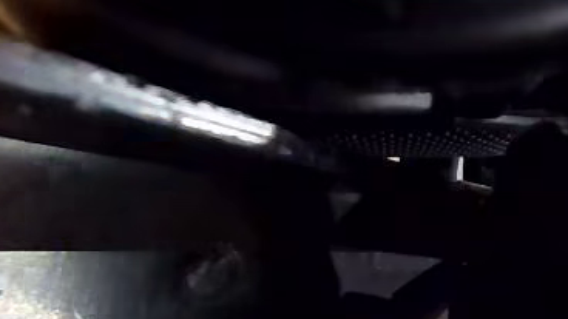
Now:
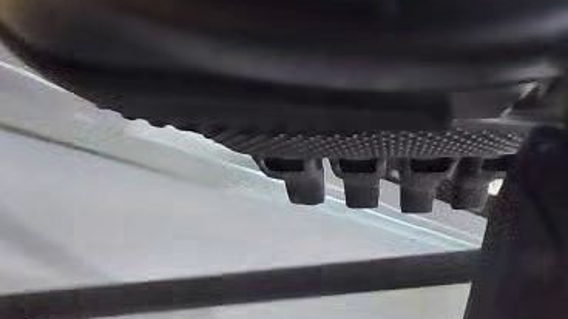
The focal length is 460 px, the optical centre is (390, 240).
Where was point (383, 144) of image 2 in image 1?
on the gripper
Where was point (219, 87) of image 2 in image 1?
on the gripper
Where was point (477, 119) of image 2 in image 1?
on the gripper
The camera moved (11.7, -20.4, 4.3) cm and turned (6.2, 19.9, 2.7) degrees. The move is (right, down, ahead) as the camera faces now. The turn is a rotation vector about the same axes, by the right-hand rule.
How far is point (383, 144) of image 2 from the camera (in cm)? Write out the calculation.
Same point in image 1: it moves with the camera, so can't triangulate
Depth ~ 7.3 cm
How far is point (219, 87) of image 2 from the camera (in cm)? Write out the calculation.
Same point in image 1: it moves with the camera, so can't triangulate
Depth ~ 5.7 cm
